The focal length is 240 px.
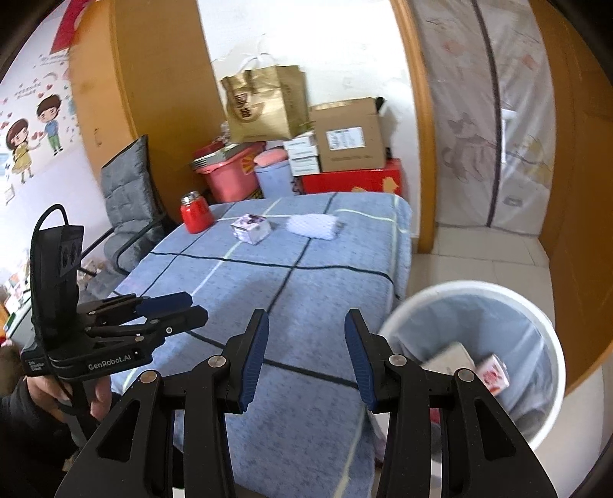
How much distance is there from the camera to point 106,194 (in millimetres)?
708

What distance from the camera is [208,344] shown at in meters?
0.276

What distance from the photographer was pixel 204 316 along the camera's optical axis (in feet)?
0.604

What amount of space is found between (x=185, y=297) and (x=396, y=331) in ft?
0.756

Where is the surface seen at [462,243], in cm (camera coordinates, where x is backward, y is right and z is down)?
(-108.0, 86.0, -7.7)

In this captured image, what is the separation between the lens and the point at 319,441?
0.161 meters

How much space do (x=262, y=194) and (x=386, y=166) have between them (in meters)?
0.596

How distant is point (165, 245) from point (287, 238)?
38.0 cm

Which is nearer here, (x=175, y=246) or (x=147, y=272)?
(x=147, y=272)

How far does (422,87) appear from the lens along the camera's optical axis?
0.636m

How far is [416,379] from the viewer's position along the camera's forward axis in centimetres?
6.5

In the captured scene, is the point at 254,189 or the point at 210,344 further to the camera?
the point at 254,189

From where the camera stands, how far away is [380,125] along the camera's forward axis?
71.4 cm

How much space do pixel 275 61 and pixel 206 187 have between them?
0.676 m

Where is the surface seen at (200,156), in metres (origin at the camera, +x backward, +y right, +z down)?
(-0.935, -0.479, -0.463)

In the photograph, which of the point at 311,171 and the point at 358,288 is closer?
the point at 358,288

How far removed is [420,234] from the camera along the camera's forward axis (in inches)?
40.93

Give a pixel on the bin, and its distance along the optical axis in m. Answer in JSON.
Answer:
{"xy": [475, 344], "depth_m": 0.258}
